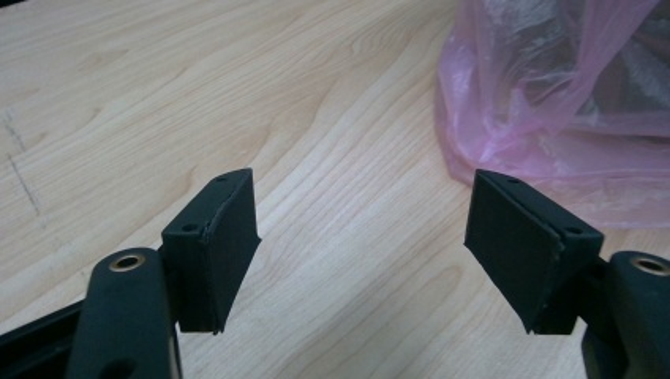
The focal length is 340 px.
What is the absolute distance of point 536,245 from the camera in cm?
7.4

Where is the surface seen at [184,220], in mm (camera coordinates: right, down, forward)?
(-32, 7, 74)

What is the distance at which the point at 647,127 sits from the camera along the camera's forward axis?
151 mm

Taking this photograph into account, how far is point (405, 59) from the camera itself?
24.2 cm

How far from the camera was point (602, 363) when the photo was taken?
0.061 metres

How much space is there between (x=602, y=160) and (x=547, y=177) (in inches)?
1.20

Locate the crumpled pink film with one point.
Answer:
(552, 142)

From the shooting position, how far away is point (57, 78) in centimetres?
24.8

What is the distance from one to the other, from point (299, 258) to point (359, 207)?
0.125 ft

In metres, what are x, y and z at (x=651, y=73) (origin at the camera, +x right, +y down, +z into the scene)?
(0.130, -0.047, 0.139)

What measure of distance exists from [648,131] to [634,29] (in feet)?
0.155

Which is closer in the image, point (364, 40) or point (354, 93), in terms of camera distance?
point (354, 93)

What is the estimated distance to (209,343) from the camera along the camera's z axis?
0.423 feet

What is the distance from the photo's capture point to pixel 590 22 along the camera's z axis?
0.475 ft

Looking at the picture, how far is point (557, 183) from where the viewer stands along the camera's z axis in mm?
159

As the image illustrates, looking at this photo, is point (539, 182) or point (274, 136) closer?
point (539, 182)

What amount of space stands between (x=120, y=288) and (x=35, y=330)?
17mm

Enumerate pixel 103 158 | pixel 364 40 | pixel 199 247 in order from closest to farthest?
1. pixel 199 247
2. pixel 103 158
3. pixel 364 40
